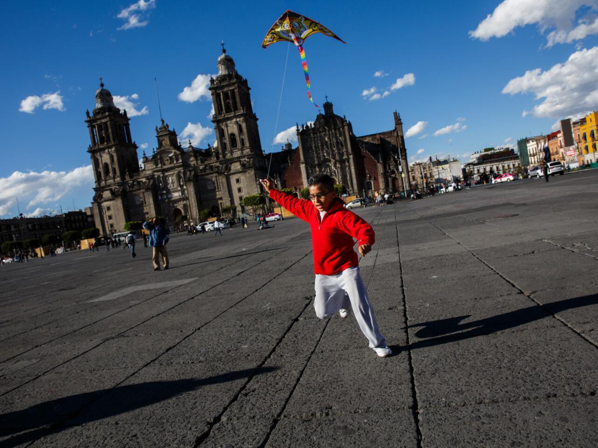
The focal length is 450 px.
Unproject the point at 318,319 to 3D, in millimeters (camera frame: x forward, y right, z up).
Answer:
(4361, 191, -921)

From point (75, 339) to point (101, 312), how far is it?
159 cm

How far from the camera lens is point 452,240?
8.96 m

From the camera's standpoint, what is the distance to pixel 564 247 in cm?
616

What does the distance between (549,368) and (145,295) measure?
6.43 meters

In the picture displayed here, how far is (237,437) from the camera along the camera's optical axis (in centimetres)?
233

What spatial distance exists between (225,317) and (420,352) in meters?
2.52

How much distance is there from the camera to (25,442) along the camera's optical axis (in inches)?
102

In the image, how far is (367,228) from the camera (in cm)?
323

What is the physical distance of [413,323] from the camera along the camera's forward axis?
387 cm

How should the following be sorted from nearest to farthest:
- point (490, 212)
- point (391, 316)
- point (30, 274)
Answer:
point (391, 316) → point (490, 212) → point (30, 274)

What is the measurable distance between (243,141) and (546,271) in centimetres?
7587

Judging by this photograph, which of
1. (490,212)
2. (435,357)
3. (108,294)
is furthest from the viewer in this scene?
(490,212)

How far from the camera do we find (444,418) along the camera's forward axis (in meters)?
2.22

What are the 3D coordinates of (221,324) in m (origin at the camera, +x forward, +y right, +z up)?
(4.76, -0.81, -1.05)

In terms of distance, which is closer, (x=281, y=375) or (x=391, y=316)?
(x=281, y=375)

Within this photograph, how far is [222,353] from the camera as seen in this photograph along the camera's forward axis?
12.3ft

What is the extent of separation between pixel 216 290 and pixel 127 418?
4395 millimetres

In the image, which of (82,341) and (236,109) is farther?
(236,109)

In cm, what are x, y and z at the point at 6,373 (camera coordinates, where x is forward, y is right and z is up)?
(406, -258, -132)

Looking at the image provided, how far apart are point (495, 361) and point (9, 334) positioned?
584cm

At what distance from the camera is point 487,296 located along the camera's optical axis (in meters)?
4.34

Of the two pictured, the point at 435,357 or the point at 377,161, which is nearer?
the point at 435,357
